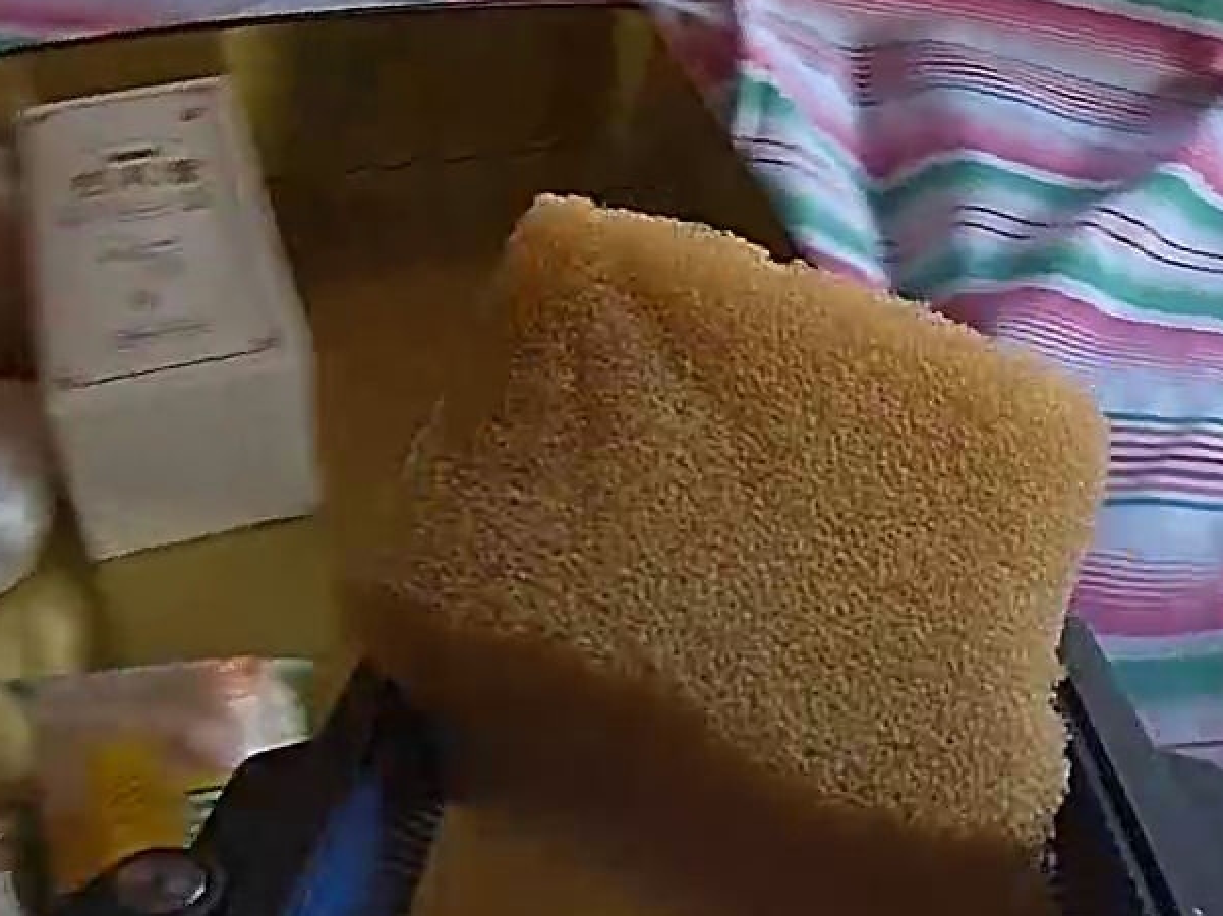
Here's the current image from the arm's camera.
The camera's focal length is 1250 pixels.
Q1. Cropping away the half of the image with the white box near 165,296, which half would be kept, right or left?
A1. Right.

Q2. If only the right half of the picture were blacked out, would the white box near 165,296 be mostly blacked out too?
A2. No.

